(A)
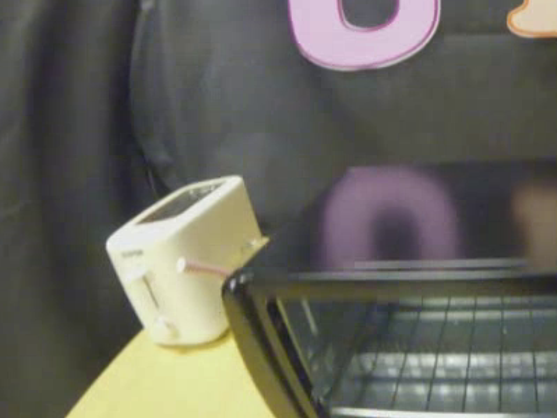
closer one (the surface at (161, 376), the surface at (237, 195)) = The surface at (161, 376)
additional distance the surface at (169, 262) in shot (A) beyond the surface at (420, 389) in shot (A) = 189 mm
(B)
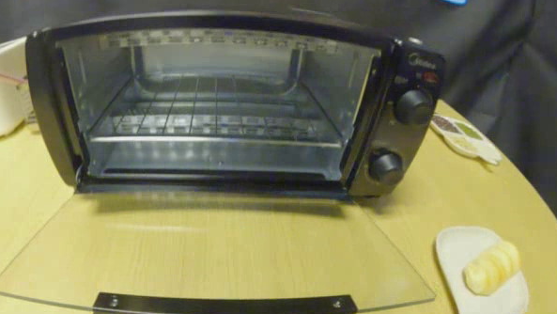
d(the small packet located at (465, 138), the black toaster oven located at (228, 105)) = 440 mm
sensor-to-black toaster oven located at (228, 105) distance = 394 mm
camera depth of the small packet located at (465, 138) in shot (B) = 514 mm
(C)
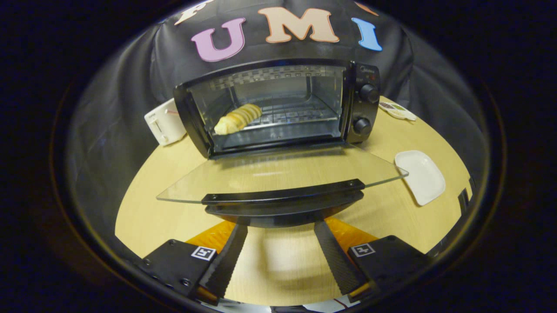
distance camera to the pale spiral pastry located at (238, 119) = 210 mm
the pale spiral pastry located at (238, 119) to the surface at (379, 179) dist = 257 mm
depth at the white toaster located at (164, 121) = 315 mm
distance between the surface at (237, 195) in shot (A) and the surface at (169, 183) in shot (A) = 381 mm
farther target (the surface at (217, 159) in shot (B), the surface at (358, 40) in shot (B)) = The surface at (217, 159) in shot (B)
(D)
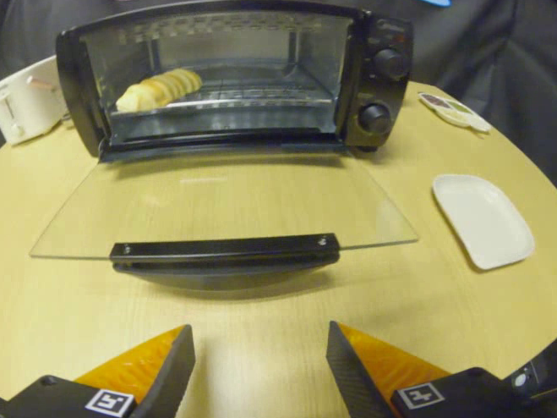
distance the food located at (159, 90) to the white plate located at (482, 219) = 363 mm
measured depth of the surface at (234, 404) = 123 mm
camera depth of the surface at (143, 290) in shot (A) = 504 mm
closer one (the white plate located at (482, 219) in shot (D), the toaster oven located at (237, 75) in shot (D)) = The white plate
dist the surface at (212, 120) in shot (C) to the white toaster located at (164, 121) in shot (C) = 254 mm
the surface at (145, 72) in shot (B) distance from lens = 411 mm
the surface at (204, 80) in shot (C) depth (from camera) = 149 mm
